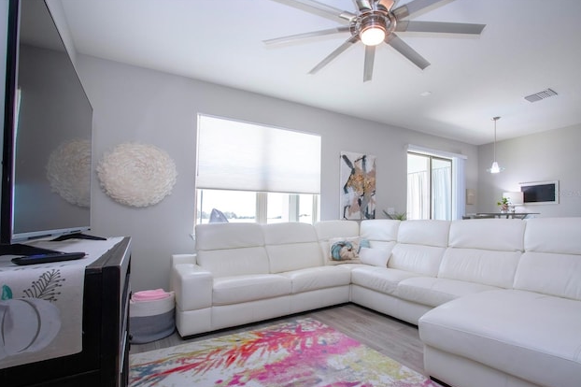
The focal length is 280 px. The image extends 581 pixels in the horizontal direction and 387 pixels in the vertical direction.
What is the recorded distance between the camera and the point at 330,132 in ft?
15.3

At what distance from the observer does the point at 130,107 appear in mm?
3125

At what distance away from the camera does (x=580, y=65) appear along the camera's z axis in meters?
3.06

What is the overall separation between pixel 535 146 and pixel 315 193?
16.0 feet

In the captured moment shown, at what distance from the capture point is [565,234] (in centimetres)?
234

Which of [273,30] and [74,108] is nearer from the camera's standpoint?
[74,108]

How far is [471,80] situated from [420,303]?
9.02ft

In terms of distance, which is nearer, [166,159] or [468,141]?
[166,159]

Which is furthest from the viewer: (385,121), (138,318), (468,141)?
(468,141)

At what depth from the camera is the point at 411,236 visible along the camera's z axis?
141 inches

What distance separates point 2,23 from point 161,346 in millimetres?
2284

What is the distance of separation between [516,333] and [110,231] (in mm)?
3456

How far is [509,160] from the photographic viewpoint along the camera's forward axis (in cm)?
619

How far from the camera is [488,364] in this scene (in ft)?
5.09

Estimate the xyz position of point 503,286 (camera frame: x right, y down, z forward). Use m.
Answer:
(1.91, 0.83, 2.52)

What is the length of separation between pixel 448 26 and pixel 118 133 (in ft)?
10.4

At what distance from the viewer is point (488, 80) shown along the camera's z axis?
3.46m

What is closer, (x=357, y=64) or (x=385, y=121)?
(x=357, y=64)

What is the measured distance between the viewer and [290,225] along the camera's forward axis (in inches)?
149

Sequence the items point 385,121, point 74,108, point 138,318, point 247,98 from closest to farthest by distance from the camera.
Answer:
point 74,108 < point 138,318 < point 247,98 < point 385,121

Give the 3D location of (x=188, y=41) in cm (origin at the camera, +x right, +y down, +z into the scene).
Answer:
(-98, -146, 269)

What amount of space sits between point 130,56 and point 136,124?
2.31 ft

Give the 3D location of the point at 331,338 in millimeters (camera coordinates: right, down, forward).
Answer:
(354, 1264, 2446)
